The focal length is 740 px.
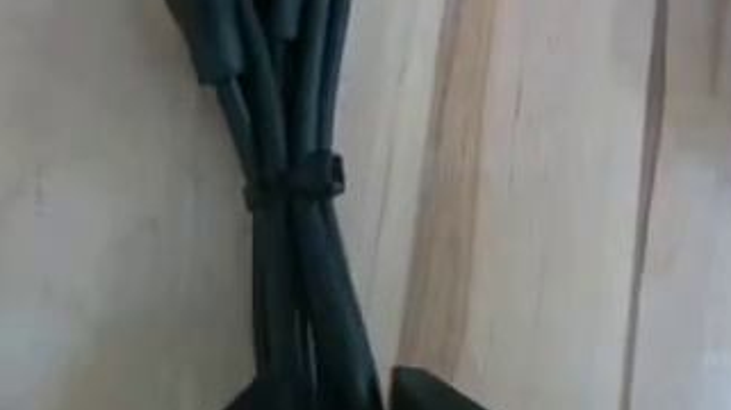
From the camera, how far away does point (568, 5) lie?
0.502 feet

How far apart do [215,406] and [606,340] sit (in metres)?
0.072

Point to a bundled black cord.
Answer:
(288,144)

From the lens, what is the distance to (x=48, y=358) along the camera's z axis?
0.364 ft

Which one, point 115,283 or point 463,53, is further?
point 463,53

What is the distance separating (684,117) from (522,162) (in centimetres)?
3.6

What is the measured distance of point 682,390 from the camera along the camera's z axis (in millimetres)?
140

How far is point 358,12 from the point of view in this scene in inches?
5.49

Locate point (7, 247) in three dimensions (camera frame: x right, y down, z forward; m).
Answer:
(-0.057, 0.006, 0.113)

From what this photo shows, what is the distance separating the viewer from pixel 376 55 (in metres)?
0.139

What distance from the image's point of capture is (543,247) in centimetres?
14.0

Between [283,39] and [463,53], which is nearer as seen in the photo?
[283,39]

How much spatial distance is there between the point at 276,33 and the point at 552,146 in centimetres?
5.8

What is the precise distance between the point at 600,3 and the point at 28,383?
0.127m

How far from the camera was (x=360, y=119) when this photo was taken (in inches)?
5.32

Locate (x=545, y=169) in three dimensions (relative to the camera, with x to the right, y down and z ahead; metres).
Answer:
(0.033, -0.006, 0.144)

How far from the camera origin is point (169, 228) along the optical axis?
12.1cm
